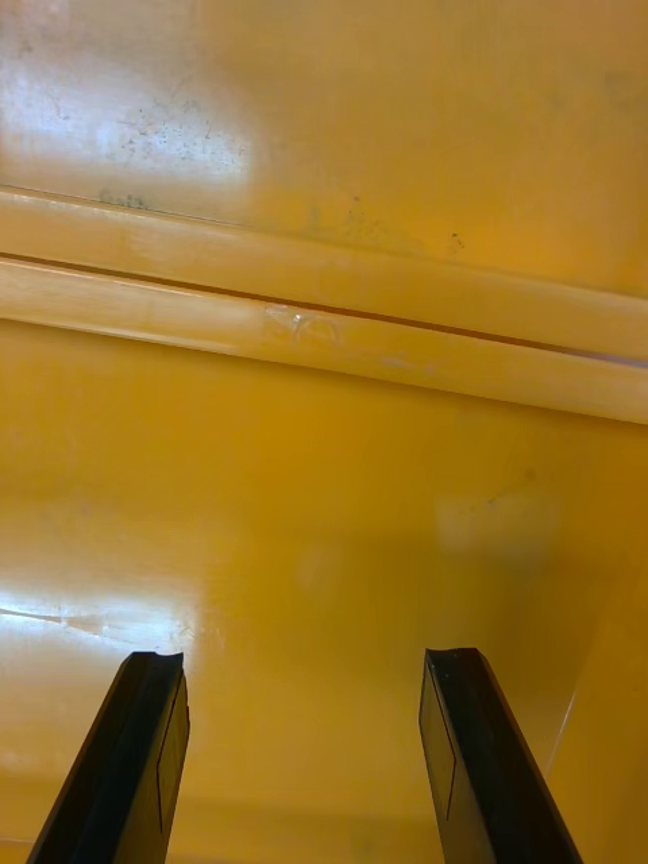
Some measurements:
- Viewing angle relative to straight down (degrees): 17
